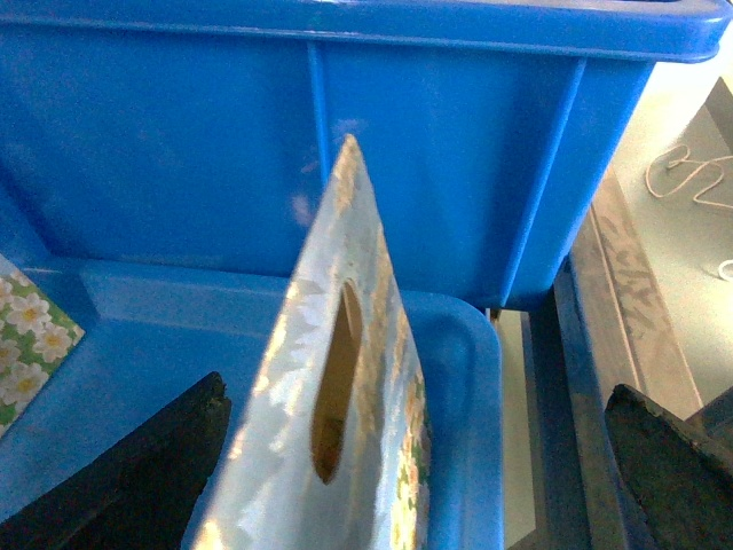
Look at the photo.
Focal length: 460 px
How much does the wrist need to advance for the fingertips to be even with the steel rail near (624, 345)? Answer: Approximately 11 centimeters
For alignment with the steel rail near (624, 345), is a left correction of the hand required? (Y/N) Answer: N
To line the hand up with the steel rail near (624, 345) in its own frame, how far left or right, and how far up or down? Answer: Right by 11 centimeters and down by 7 centimeters
